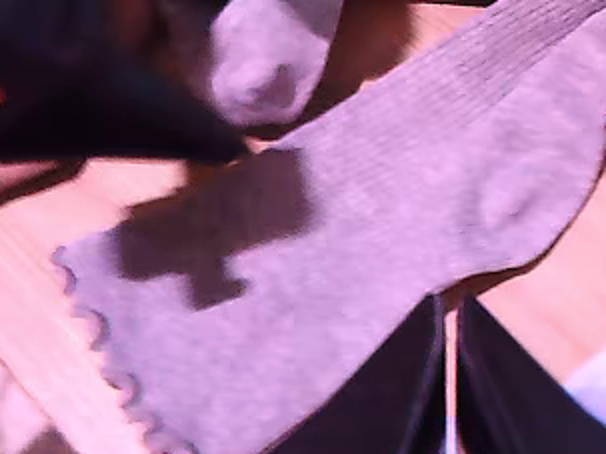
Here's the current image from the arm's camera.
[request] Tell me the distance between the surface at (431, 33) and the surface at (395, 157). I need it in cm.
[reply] 5 centimeters
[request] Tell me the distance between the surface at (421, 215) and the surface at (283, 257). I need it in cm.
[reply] 5 centimeters
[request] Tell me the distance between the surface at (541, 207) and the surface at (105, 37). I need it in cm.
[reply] 14 centimeters
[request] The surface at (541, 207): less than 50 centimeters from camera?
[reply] Yes
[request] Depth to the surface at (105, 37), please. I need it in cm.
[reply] 21 centimeters
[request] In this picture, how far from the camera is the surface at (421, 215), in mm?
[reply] 287 millimeters
